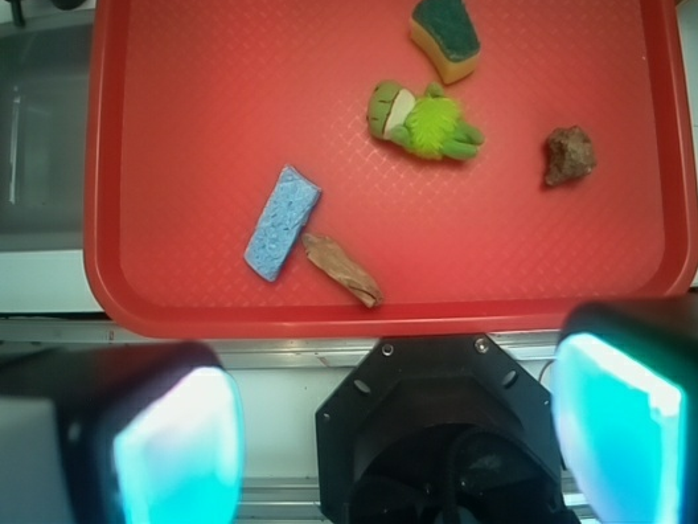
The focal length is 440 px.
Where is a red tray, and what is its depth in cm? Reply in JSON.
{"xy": [119, 129], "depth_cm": 29.8}
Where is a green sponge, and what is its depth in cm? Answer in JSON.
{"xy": [448, 29], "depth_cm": 28.3}
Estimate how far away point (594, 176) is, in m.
0.300
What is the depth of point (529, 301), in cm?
29.2
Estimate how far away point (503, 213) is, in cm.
29.7
